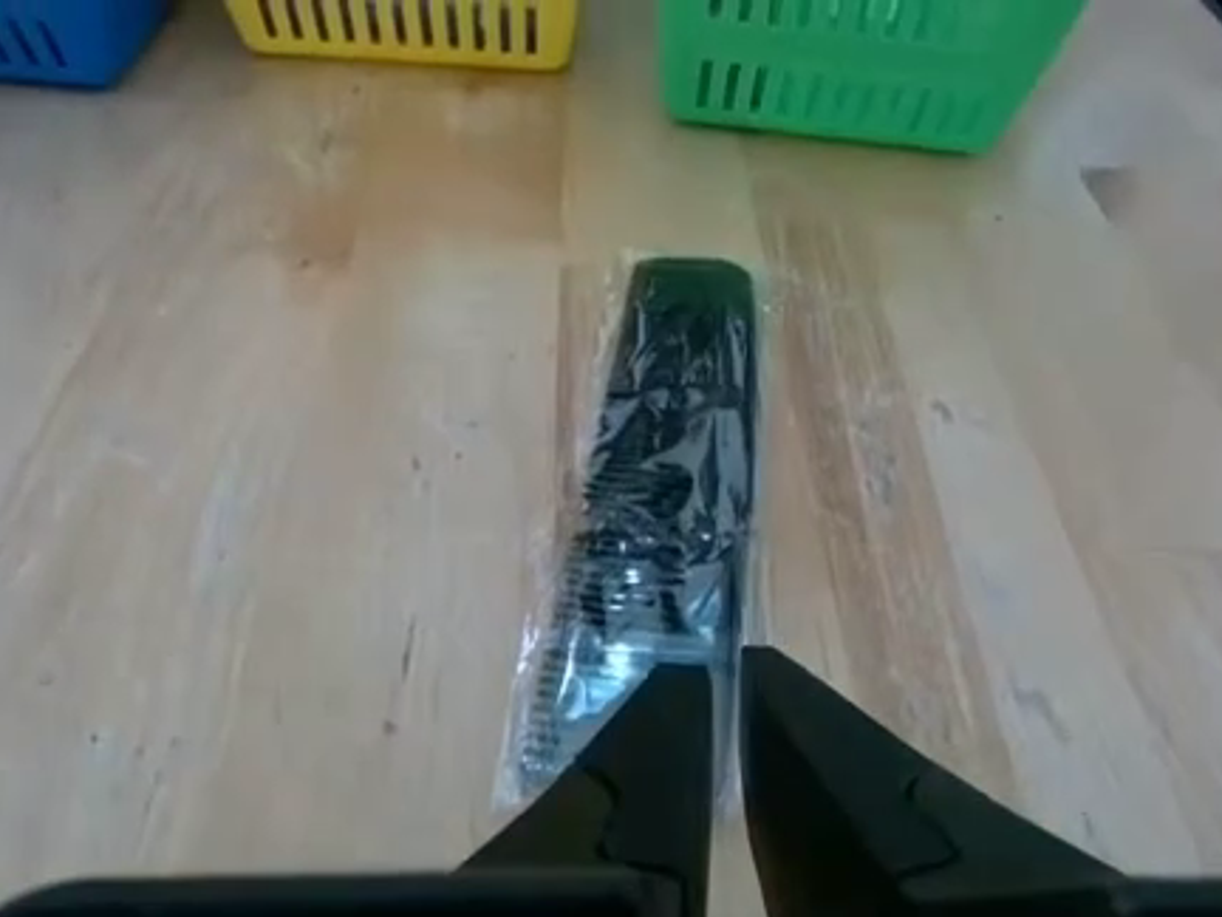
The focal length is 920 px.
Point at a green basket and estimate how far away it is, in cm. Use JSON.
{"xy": [898, 72], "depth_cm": 22.4}
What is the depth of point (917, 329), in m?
0.199
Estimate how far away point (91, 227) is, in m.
0.203
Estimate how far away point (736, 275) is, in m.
0.200
